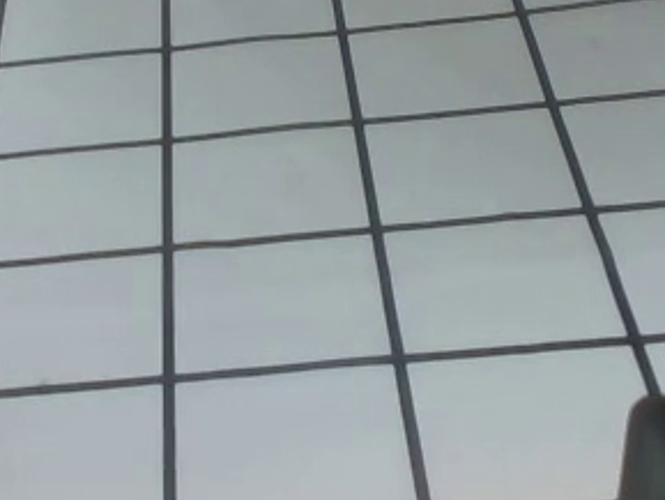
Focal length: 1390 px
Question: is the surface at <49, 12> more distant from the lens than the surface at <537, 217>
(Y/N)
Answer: Y

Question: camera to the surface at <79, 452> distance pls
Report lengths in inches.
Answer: 11 inches

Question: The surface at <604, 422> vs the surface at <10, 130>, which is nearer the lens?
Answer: The surface at <604, 422>

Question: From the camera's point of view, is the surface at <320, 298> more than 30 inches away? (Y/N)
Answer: N

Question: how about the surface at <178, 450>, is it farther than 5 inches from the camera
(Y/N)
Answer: Y

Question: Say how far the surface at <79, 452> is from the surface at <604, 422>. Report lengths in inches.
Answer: 4 inches

